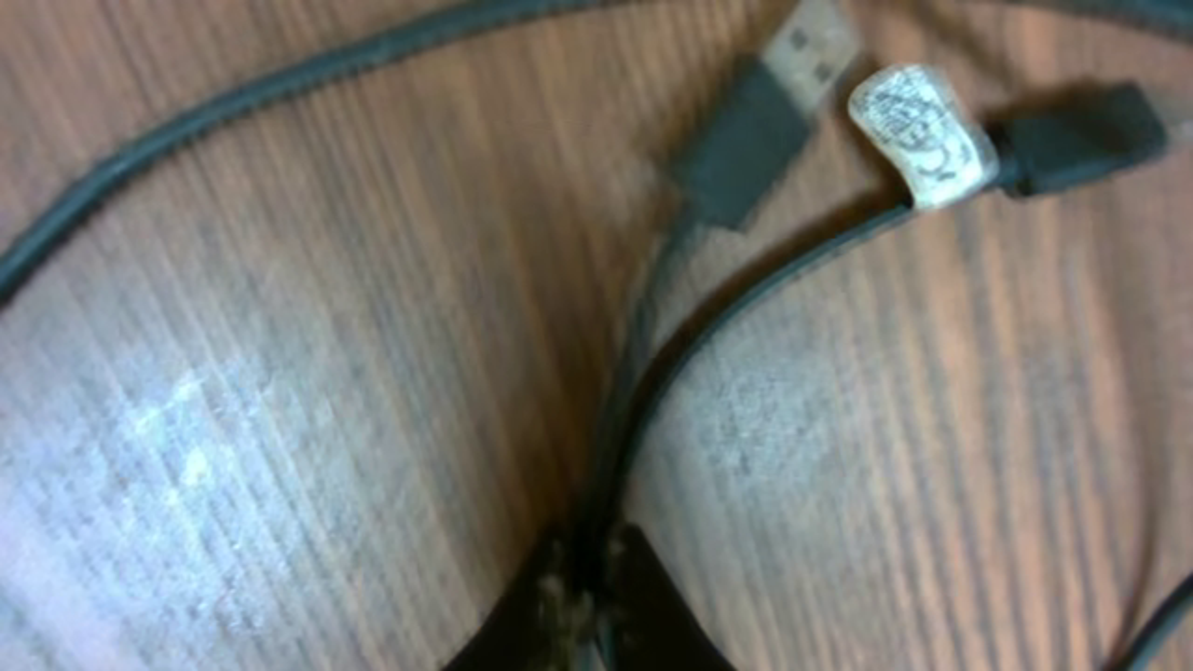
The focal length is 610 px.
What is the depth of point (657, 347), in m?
0.090
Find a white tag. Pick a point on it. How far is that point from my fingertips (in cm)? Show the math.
Where the fingertips would meet: pixel (592, 552), depth ≈ 9.5 cm
White tag: pixel (905, 110), depth ≈ 8.1 cm
Ahead = object depth - fingertip depth = 8.1 - 9.5 = -1.4 cm
Right of the fingertips ≈ 4.2 cm
Down from the fingertips ≈ -6.4 cm
Straight-line distance = √(ahead² + right² + down²) = √((-1.4)² + 4.2² + (-6.4)²) = 7.8 cm
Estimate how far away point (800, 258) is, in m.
0.088
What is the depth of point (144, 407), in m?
0.083
